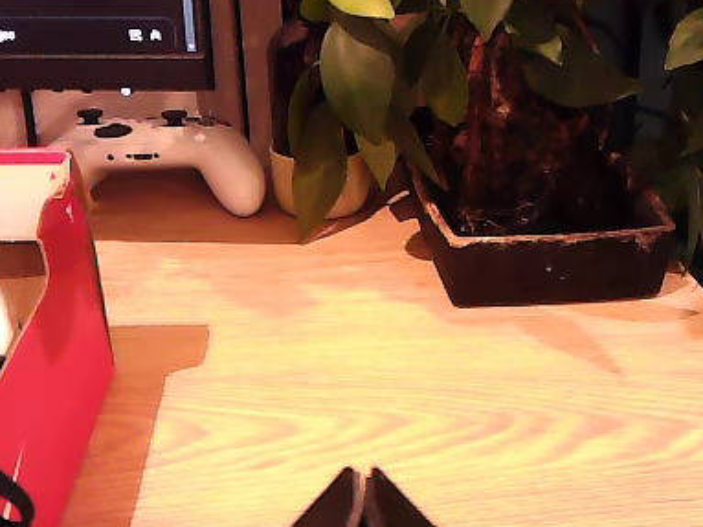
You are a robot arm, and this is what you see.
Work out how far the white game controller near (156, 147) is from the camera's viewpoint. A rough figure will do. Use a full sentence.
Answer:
The photo places the white game controller near (156, 147) at a depth of 22in.
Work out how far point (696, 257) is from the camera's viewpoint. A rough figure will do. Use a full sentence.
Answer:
The distance between the camera and point (696, 257) comes out to 19in.
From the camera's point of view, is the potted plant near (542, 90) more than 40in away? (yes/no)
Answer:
no
